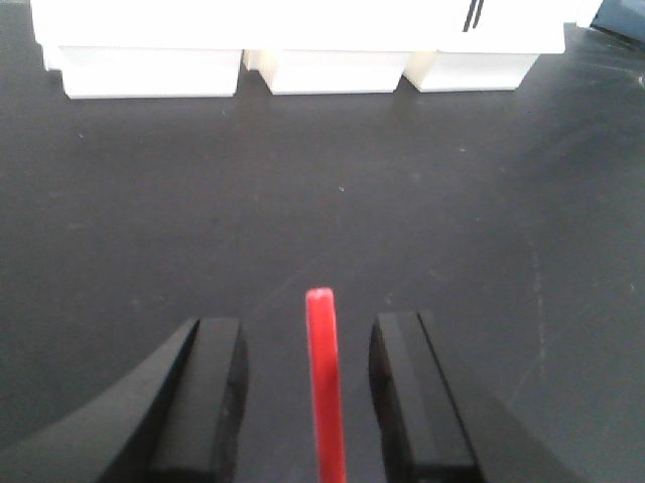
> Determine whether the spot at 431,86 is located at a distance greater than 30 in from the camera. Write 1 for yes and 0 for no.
0
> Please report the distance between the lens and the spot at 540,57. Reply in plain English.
The spot at 540,57 sits 25.6 in from the camera.
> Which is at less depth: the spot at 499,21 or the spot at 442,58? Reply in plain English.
Of the spot at 442,58 and the spot at 499,21, the one nearer the lens is the spot at 442,58.
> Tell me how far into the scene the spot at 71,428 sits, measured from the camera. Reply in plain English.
Seen from the camera, the spot at 71,428 lies at a depth of 2.8 in.
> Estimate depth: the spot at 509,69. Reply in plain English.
The spot at 509,69 appears at a camera distance of 20.5 in.
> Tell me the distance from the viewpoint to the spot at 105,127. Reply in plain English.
In camera coordinates, the spot at 105,127 has a depth of 14.1 in.
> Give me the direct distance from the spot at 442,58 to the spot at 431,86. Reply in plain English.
The 3D distance between the spot at 442,58 and the spot at 431,86 comes to 1.3 in.
